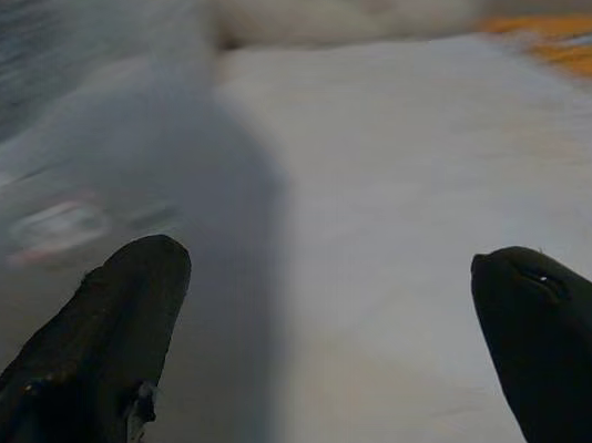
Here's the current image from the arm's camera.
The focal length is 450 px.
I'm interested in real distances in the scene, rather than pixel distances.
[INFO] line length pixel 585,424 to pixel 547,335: 14 mm.
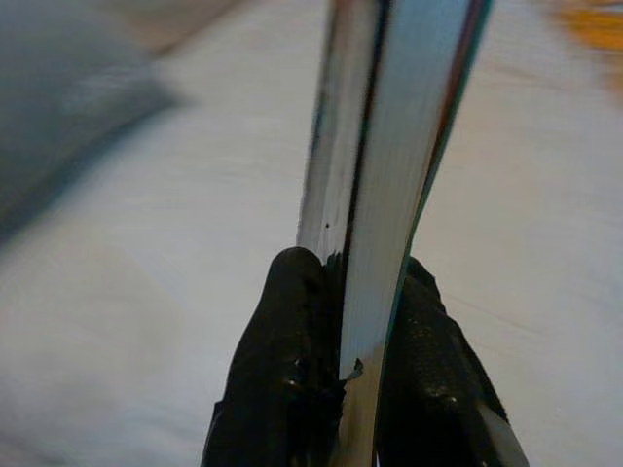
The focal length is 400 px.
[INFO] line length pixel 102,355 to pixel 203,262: 104 mm.
